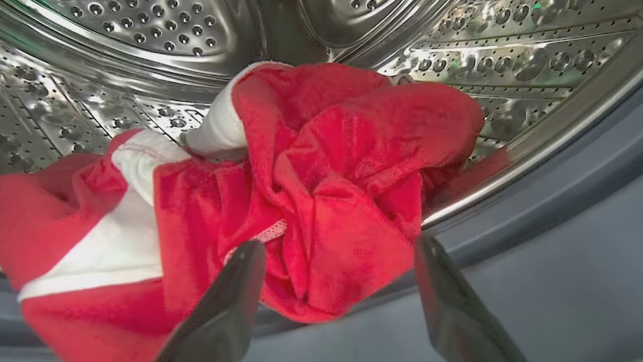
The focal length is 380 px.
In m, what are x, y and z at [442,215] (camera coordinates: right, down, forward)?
(0.055, 0.016, 0.167)

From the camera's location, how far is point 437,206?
0.555 ft

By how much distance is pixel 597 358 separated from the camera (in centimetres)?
10.5

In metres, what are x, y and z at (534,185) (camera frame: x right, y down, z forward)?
(0.082, 0.002, 0.139)

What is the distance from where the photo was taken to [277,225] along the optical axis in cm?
13.4

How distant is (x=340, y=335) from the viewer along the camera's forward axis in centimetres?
16.6

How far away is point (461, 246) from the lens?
15.7 centimetres

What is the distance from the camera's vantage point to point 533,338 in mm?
122

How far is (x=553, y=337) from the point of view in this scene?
117 mm

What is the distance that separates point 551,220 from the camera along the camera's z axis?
0.13 m

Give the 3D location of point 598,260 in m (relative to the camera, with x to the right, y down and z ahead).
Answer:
(0.089, 0.026, 0.112)

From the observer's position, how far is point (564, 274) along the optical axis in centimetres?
12.0

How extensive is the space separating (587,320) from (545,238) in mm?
30
